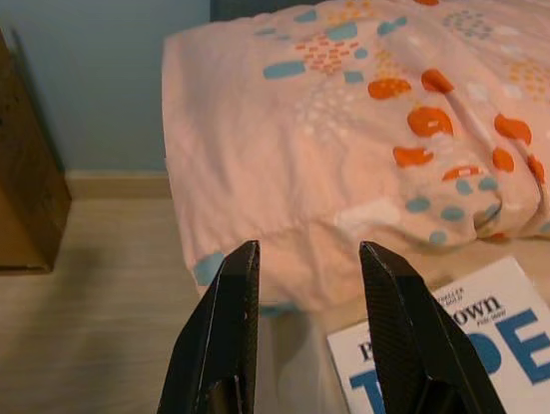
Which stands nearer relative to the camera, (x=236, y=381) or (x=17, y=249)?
(x=236, y=381)

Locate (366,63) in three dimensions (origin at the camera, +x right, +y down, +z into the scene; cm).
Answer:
(8.4, -13.1, 37.2)

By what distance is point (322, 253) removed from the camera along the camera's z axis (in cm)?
31.0

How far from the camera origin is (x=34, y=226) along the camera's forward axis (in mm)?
726

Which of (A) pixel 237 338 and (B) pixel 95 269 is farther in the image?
(B) pixel 95 269

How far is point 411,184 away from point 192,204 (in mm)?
177

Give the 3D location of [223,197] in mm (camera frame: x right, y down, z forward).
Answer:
(-41, -7, 327)

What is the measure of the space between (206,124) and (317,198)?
13.9cm

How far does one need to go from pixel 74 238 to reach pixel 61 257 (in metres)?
0.046

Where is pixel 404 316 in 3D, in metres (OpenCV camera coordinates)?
(0.025, 0.021, 0.079)

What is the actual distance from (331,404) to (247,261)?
23.4 centimetres

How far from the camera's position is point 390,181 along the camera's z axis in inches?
12.05

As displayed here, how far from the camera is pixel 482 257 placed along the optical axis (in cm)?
40.0

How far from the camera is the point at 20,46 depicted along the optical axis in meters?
0.637

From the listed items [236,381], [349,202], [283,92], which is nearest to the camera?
[236,381]

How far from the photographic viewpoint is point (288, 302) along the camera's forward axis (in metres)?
0.324

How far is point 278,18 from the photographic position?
471 millimetres

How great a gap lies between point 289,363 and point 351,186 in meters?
0.150

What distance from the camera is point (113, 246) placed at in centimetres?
85.2

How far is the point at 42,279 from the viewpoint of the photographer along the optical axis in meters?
0.812

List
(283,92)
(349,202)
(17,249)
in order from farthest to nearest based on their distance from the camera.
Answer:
(17,249) → (283,92) → (349,202)

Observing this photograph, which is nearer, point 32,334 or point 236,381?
point 236,381

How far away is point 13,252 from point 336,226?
699 millimetres
